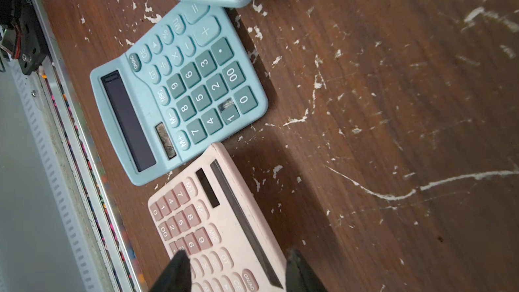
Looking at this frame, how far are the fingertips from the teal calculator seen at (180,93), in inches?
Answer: Approximately 5.6 inches
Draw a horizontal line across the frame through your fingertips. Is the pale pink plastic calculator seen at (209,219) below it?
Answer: No
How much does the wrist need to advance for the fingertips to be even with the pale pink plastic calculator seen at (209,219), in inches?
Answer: Approximately 3.2 inches
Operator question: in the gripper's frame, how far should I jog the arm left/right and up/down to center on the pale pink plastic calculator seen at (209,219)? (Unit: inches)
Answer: Left 1.0 inches, down 2.2 inches
